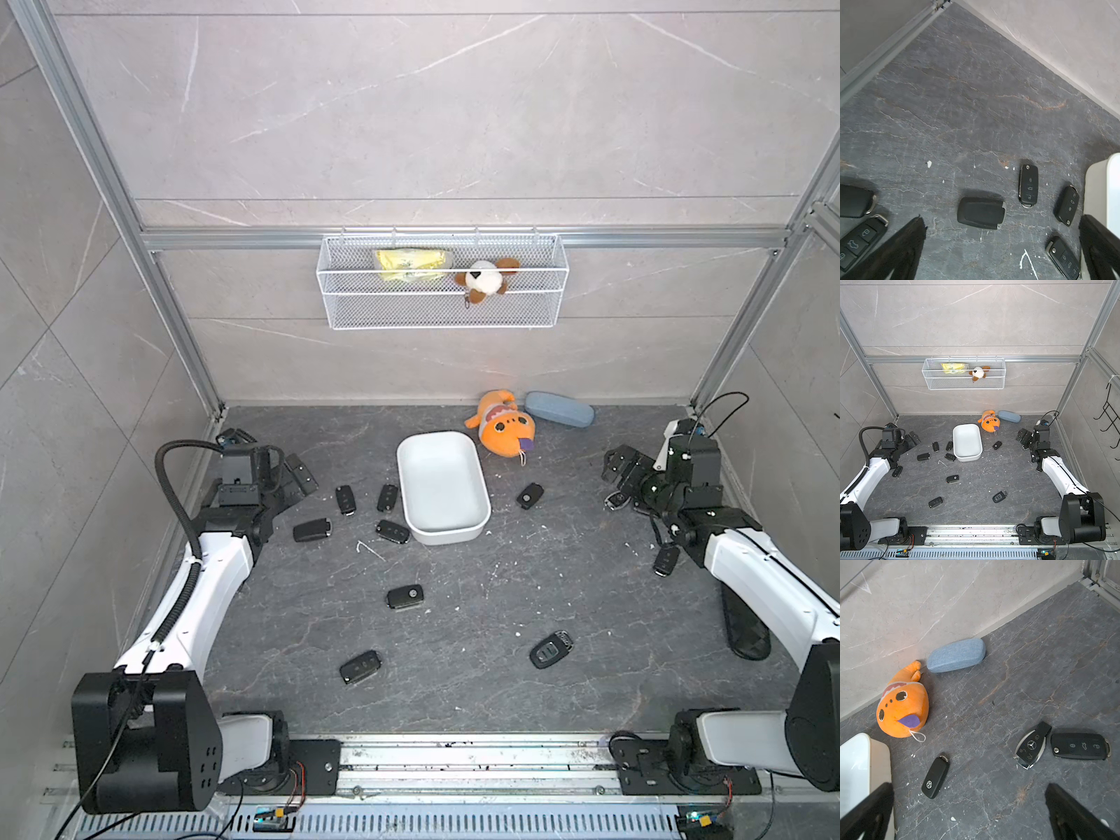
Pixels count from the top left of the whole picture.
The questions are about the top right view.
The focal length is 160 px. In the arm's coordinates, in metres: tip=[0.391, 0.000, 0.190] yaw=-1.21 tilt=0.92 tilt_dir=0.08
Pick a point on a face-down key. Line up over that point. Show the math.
Face-down key: pixel (982, 212)
Where the gripper would land: (964, 216)
Error right in the picture ≈ 0.025 m
Error up in the picture ≈ 0.003 m
Picture right, in the arm's axes = (cos(yaw), sin(yaw)) = (cos(-1.21), sin(-1.21)) = (0.353, -0.936)
Picture up, in the arm's axes = (-sin(yaw), cos(yaw)) = (0.936, 0.353)
Move = error right · picture right + error up · picture up = 0.025 · (0.353, -0.936) + 0.003 · (0.936, 0.353) = (0.012, -0.022) m
Target = tip + move = (0.391, 0.000) + (0.012, -0.022) = (0.403, -0.022) m
Distance to move = √(0.012² + (-0.022)²) = 0.025 m
Lined up before the move (within 0.02 m)? 0.025 ≥ 0.02, so no
